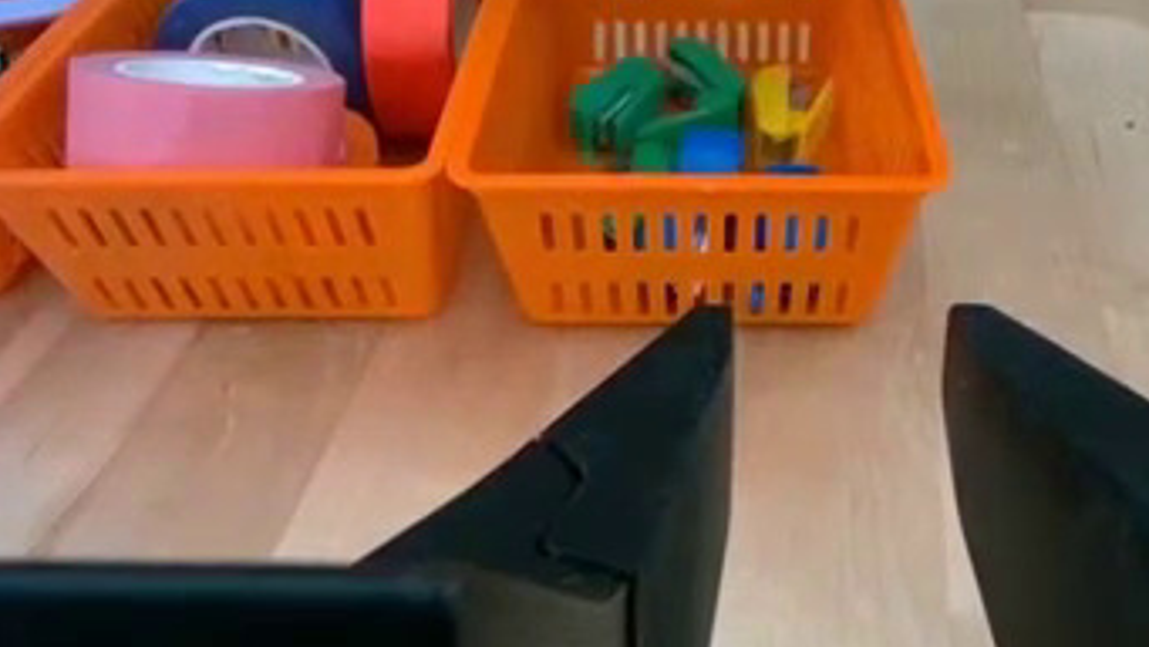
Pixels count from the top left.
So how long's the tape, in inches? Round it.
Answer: 3 inches.
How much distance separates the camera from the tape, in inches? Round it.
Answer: 10 inches.
